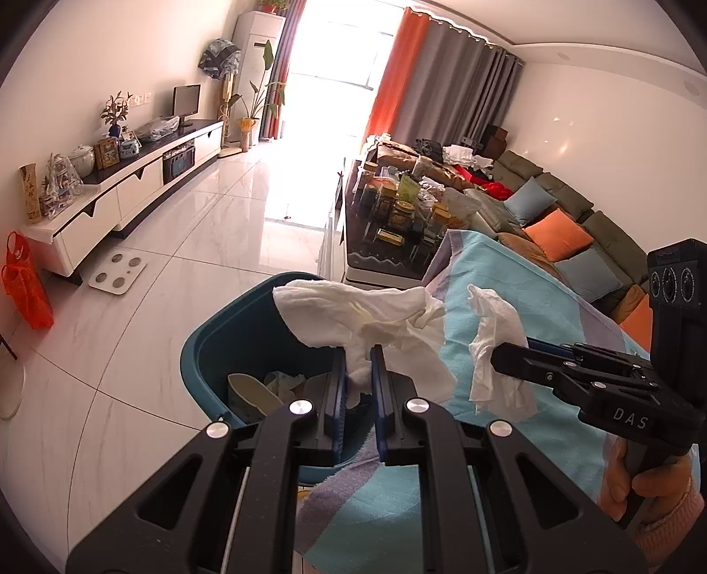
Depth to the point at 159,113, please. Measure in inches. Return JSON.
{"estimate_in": 52.5}
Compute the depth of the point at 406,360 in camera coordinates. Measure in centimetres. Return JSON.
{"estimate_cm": 11.6}
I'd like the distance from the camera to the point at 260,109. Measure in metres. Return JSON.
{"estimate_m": 2.424}
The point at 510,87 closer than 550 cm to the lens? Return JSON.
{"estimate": true}
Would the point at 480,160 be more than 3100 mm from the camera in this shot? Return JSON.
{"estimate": false}
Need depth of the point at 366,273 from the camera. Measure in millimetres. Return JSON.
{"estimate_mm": 759}
